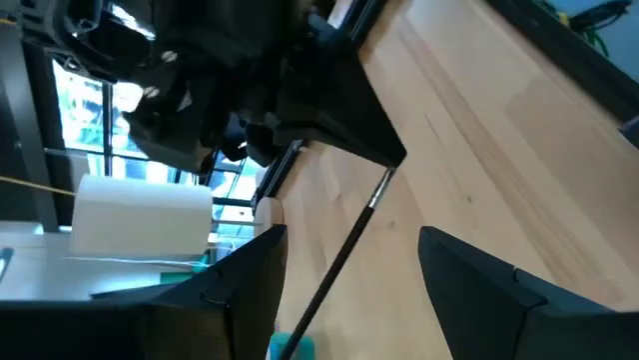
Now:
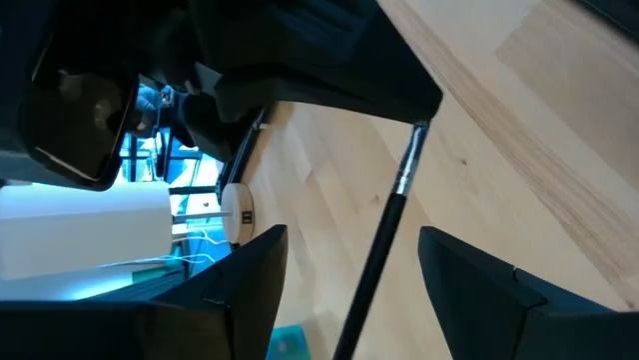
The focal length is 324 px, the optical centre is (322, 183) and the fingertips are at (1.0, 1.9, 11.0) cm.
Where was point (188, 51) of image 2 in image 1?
[266, 107]
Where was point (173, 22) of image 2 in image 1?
[258, 90]
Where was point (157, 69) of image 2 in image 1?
[244, 109]
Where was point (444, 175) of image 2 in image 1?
[452, 208]
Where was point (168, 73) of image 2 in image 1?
[251, 115]
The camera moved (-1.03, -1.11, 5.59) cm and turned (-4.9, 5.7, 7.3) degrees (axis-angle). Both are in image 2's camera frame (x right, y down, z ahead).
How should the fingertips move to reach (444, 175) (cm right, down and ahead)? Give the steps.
Match in image 1: (452, 208)
Lens distortion: small
Corrected for the turn = (452, 208) rotated by (4.9, -5.7, -7.3) degrees = (416, 166)
Parallax in x = 416 - 444 = -28 px
Pixels from centre = 416 - 322 = 94 px
Depth = (focal length * move right - pixels from centre * move ahead) / parallax = (324 * (-1.03) - 94 * 5.59) / (-28) = (-333.72 - 525.46) / (-28) = -859.18 / (-28) = 30.7 cm
Right of the camera = (x - centre x) * depth / focal length = (444 - 322) * 30.7 / 324 = 11.6 cm
Down from the camera = (y - centre y) * depth / focal length = (175 - 183) * 30.7 / 324 = -0.8 cm
From the fingertips = (right, down, depth) - fingertips = (11.6, -0.8, 30.7) - (1.0, 1.9, 11.0) = (10.6, -2.7, 19.7) cm
Between the fingers? no
